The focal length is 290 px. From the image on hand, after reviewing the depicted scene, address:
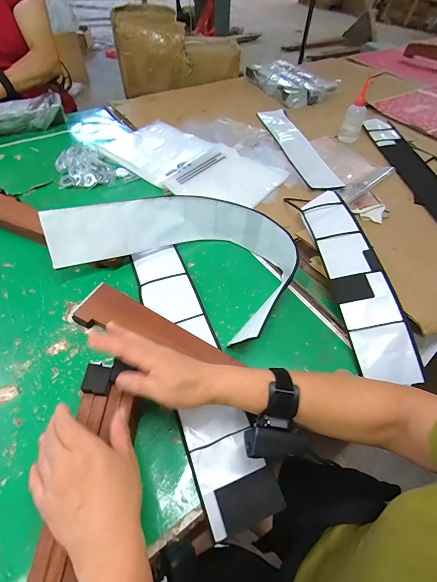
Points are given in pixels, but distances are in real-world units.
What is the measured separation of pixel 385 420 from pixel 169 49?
1403 mm

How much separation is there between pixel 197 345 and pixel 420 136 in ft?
3.333

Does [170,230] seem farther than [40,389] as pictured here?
Yes

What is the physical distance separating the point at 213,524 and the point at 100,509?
15.3 cm

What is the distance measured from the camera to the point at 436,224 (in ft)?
2.272

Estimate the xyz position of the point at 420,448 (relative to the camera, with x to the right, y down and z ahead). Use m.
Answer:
(0.212, 0.165, 0.299)

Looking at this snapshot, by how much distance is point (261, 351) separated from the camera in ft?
1.573

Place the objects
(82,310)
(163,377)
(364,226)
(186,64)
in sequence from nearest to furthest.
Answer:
1. (163,377)
2. (82,310)
3. (364,226)
4. (186,64)

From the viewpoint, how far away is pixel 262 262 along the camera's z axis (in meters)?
0.613

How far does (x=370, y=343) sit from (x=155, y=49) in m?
1.307

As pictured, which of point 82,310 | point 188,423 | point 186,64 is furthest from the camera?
point 186,64

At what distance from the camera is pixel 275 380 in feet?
1.111

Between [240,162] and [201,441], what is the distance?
0.721 m

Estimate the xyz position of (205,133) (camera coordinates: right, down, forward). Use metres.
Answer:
(-0.043, -0.542, 0.982)

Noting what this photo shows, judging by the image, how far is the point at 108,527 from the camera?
249 mm

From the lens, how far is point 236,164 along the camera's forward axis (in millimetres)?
819

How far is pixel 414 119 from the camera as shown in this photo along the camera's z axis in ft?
3.380

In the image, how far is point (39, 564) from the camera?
277 mm

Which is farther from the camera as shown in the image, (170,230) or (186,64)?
(186,64)

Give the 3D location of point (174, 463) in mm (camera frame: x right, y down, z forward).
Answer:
(-58, 225, 372)

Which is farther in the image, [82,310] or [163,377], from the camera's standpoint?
[82,310]

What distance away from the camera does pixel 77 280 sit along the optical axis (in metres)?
0.552

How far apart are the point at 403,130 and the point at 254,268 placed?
83.3 cm
